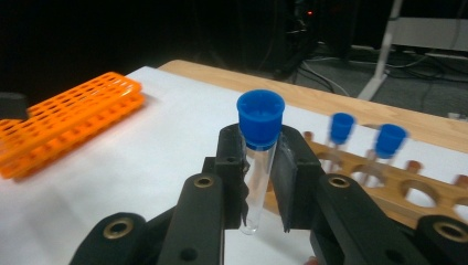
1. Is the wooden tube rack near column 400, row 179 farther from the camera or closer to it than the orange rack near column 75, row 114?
Closer
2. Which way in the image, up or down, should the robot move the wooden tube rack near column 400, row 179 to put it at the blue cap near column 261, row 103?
Up
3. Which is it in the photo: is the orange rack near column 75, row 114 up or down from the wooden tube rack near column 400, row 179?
Up
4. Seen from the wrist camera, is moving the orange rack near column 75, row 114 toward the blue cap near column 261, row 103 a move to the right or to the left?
Right
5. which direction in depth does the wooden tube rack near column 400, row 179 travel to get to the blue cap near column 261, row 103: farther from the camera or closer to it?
Closer
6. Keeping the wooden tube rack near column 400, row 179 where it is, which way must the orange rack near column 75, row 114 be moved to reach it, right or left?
Right
